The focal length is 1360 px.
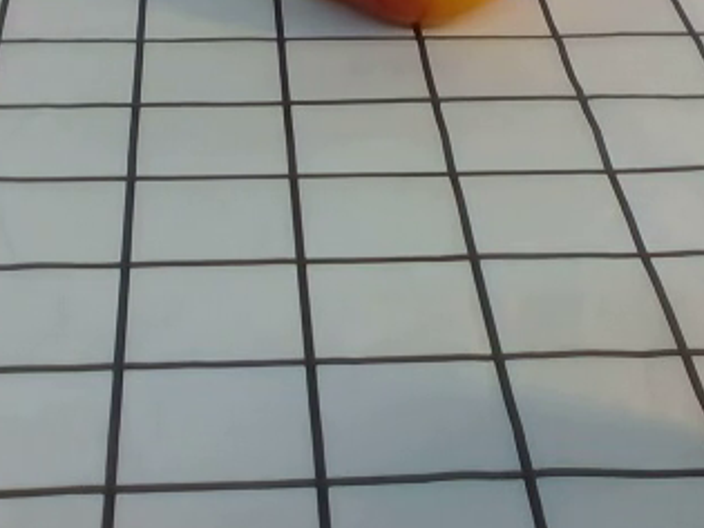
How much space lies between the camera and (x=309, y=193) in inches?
16.07

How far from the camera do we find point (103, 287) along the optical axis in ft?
1.218

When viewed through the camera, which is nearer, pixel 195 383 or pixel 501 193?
pixel 195 383

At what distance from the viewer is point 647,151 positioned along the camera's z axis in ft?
1.423

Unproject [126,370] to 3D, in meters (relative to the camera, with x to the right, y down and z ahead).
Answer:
(-0.058, 0.027, 0.347)

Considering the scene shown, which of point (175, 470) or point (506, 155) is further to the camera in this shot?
point (506, 155)

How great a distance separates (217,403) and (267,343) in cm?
2.5

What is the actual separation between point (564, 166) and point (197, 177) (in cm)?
11.4

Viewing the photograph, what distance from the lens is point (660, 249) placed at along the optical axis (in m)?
0.396

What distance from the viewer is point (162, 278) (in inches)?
14.79

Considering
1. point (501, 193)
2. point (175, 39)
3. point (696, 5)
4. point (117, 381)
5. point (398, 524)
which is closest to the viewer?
point (398, 524)

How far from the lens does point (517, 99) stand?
0.453 m

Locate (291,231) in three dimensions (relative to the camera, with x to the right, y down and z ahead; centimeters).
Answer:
(-1.8, -0.9, 39.4)

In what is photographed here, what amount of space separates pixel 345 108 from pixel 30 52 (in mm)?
110

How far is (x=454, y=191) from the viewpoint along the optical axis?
41.3 cm

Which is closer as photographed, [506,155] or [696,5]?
[506,155]

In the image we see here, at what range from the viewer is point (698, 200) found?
414 millimetres

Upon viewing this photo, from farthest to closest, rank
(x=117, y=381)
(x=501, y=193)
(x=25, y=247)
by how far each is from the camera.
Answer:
(x=501, y=193) > (x=25, y=247) > (x=117, y=381)

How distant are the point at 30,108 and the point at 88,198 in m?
0.052

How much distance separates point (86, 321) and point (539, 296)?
124mm

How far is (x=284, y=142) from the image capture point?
0.428m

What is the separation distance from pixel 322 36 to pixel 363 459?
197 mm

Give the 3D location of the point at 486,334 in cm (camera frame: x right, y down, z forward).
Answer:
(3.6, 1.9, 36.5)
